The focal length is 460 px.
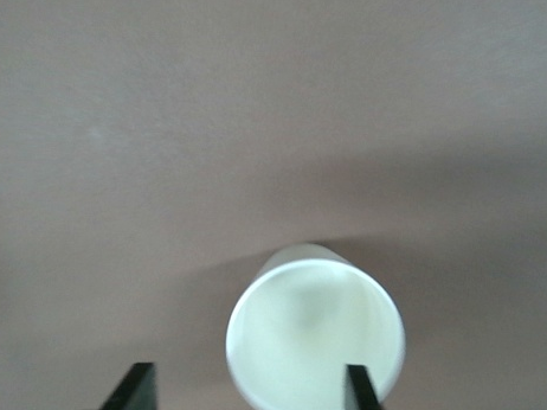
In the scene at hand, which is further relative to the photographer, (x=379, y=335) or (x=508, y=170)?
(x=508, y=170)

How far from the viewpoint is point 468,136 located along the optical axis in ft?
0.873

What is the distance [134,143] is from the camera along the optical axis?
10.59 inches

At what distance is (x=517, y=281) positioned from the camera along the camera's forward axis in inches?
10.87

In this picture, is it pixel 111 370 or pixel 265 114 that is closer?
pixel 265 114

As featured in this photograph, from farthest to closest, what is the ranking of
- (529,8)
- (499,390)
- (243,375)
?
(499,390) > (529,8) > (243,375)

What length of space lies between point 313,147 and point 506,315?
0.158 metres

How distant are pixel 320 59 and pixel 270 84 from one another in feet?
0.102

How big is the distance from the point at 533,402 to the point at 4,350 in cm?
33.9

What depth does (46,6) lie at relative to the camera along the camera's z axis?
0.854 ft

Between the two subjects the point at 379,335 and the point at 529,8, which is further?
the point at 529,8

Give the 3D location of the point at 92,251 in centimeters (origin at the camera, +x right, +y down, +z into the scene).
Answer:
(-10.9, 2.8, 27.7)

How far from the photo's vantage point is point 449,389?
0.935ft

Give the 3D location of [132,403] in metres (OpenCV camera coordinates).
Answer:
(-0.041, 0.057, 0.130)

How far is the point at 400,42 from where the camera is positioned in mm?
260

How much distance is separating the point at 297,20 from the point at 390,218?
12.5 cm

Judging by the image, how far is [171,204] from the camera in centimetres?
27.3

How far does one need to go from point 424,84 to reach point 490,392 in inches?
7.74

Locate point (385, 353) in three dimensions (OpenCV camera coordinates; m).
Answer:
(0.049, 0.065, 0.197)

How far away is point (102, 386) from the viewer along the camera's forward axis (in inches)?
11.32

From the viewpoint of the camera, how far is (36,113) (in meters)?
0.267

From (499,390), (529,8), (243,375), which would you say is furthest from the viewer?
(499,390)

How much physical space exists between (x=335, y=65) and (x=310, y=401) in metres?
0.178
